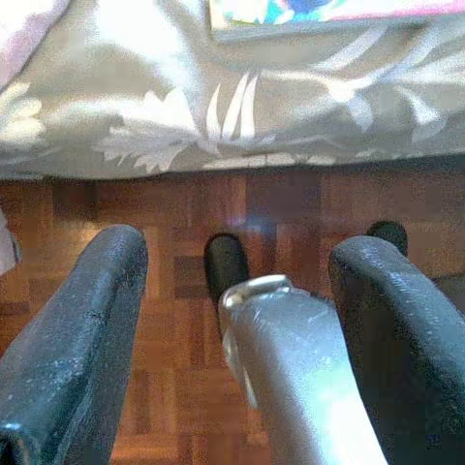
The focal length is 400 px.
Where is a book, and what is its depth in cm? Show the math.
Location: (234, 18)
Opposite edges: (211, 20), (430, 20)
Size in pixels = 430 - 211 = 219 px
True size: about 12.7 cm
Distance from the camera = focal length * true size / size in pixels = 400 * 12.7 / 219 = 23.2 cm
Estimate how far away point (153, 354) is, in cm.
70.4
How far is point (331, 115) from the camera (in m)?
0.267
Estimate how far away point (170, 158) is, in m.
0.370
